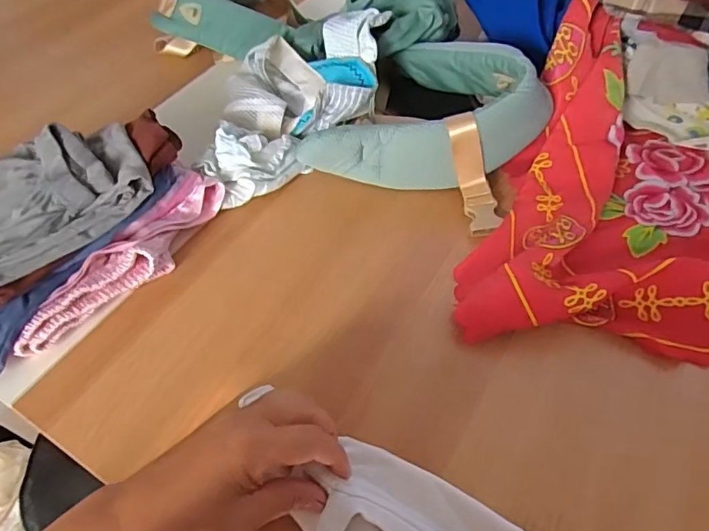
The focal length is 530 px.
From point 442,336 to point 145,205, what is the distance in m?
0.299

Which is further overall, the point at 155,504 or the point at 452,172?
the point at 452,172

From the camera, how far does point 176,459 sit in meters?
0.314

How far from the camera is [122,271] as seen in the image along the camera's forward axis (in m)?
0.464

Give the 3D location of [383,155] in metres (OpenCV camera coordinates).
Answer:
(0.029, -0.110, 0.529)

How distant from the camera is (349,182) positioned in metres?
0.565

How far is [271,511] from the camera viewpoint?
1.023 ft

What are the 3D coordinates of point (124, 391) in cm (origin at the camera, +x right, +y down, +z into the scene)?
(-18.4, 10.1, 42.1)

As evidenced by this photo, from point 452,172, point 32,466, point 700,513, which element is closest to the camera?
point 700,513

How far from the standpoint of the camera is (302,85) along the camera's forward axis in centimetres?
61.4

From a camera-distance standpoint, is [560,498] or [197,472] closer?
[197,472]

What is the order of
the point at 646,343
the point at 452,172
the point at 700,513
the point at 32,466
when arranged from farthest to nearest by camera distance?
1. the point at 32,466
2. the point at 452,172
3. the point at 646,343
4. the point at 700,513

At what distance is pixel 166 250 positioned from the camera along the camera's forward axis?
0.495 meters

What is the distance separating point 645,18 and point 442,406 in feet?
1.419

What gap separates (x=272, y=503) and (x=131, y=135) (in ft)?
1.252

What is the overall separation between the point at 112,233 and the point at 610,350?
17.14 inches

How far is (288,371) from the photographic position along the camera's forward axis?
16.88 inches

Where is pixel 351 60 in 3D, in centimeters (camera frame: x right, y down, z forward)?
(-0.4, -22.5, 58.0)

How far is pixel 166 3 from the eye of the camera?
0.657m

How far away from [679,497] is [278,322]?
31.7 cm

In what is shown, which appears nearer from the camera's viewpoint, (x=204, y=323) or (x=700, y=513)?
(x=700, y=513)

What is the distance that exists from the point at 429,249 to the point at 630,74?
0.301 meters

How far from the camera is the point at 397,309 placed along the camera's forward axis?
0.462m
